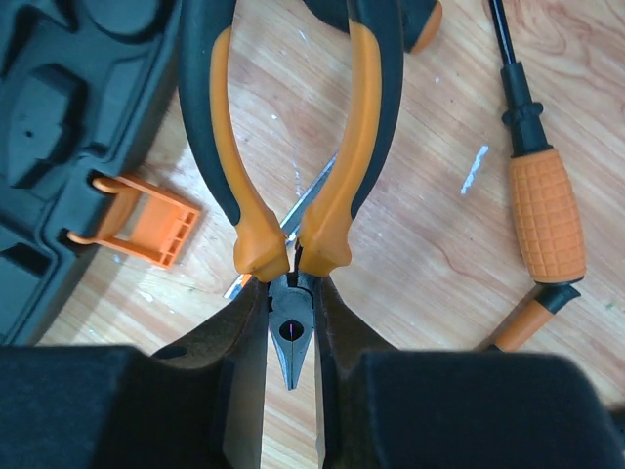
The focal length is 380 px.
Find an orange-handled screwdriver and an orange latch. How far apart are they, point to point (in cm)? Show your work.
Orange-handled screwdriver: pixel (548, 224), depth ≈ 17.2 cm
Orange latch: pixel (168, 219), depth ≈ 19.6 cm
Difference across the image ≈ 18.2 cm
Depth difference = 19.6 − 17.2 = 2.4 cm
Total distance = √(difference across the image² + depth difference²) = √(18.2² + 2.4²) = 18.4 cm
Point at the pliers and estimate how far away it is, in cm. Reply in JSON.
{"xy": [376, 36], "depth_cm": 9.6}
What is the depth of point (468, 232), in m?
0.198
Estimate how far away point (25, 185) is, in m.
0.184
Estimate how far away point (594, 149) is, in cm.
18.8
